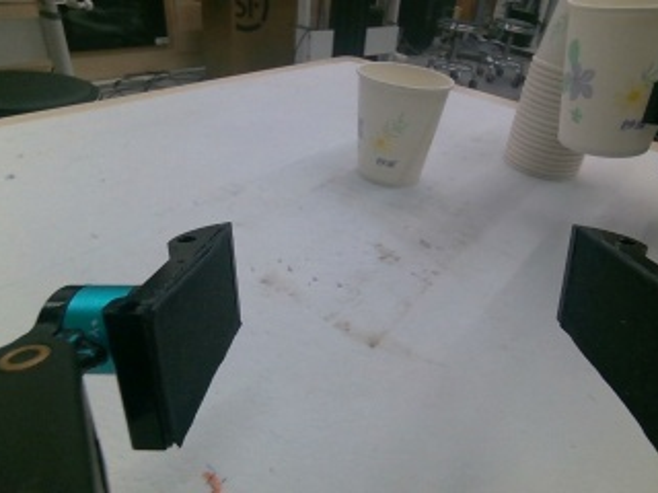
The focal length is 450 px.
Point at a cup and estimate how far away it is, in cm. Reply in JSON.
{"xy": [404, 89], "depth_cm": 30.6}
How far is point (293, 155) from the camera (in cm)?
38.5
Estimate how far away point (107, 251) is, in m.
0.249
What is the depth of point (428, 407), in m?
0.190
